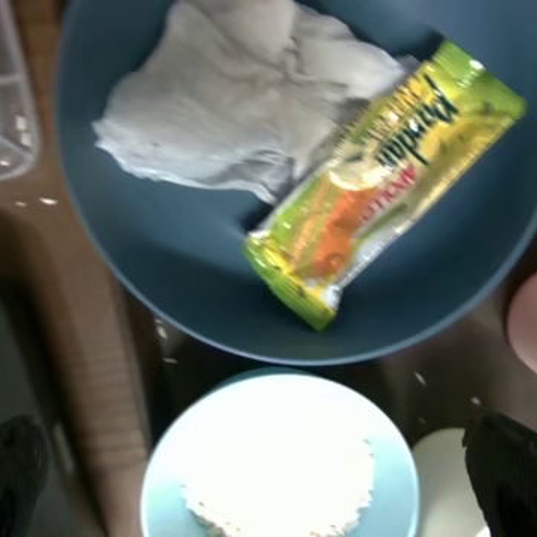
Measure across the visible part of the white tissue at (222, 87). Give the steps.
Physical span ≈ 8.2 cm
Edge pixels: (159, 43), (313, 151)
Span in the image = √((313 − 159)² + (151 − 43)²) = 188 px
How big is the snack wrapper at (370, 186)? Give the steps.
Physical span ≈ 13.2 cm
Edge pixels: (273, 292), (482, 66)
Span in the image = √((482 − 273)² + (292 − 66)²) = 308 px
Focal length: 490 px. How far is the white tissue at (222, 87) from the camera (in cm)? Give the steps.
Depth = focal length × physical span / span in the image = 490 × 8.2 / 188 = 21.4 cm
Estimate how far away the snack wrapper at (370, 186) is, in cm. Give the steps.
Depth = focal length × physical span / span in the image = 490 × 13.2 / 308 = 21.0 cm
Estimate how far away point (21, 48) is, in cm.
22.3
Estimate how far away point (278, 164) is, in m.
0.220
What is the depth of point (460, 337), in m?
0.251
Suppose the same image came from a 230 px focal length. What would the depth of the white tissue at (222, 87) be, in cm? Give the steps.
Depth = focal length × physical span / span in the image = 230 × 8.2 / 188 = 10.0 cm
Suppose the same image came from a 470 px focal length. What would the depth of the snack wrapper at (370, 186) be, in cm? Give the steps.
Depth = focal length × physical span / span in the image = 470 × 13.2 / 308 = 20.1 cm
